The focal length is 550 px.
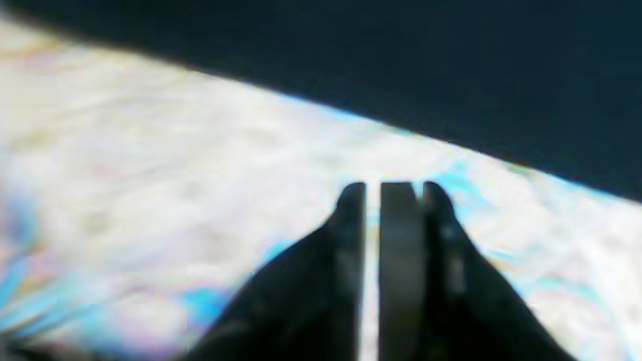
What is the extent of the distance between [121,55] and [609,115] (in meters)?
0.198

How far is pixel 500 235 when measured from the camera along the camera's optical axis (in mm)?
223

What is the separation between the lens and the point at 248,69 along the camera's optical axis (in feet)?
0.707

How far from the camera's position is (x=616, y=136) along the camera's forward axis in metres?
0.235

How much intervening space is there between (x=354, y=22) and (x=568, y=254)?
13.1 centimetres

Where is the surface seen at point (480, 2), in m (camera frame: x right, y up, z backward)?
(0.067, 0.073, -0.232)

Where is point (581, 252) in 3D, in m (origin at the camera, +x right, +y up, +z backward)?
(0.114, -0.031, -0.227)

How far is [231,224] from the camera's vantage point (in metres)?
0.208

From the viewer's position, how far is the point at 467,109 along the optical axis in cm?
22.6

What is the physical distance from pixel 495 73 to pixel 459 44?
0.019m

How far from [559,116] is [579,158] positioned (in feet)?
0.066

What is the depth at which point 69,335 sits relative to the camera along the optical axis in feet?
0.646

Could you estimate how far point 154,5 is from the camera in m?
0.214

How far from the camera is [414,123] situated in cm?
22.2

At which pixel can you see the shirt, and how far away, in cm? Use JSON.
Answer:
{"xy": [546, 33], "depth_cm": 23.5}
